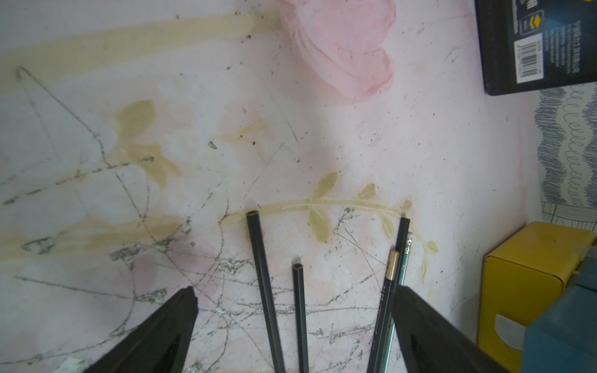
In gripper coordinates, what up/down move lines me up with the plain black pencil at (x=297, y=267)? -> Down by 0.026 m.
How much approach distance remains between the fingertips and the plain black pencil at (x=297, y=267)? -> About 0.041 m.
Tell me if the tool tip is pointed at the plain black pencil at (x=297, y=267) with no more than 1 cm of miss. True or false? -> False.
